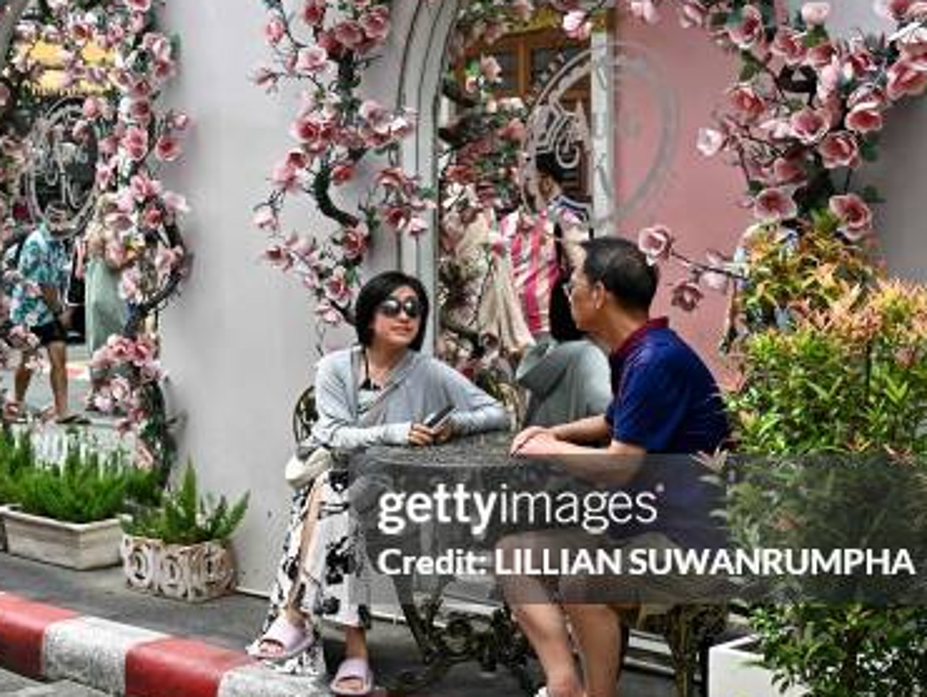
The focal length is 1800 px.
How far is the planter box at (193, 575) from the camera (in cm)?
762.5
